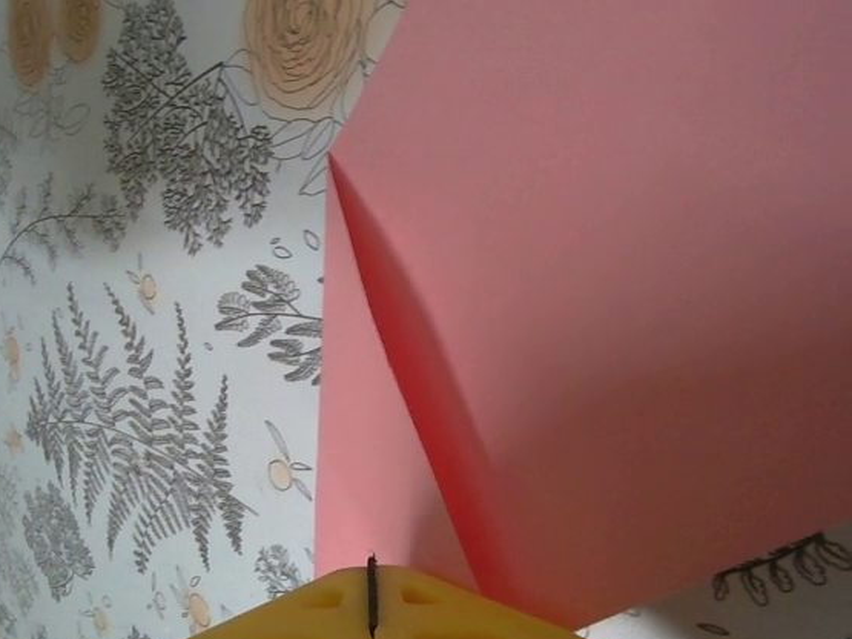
left/right shift for the pink paper near 591,306: right by 3.1 cm
TCP to the pink paper near 591,306 along tool axis: 1.2 cm
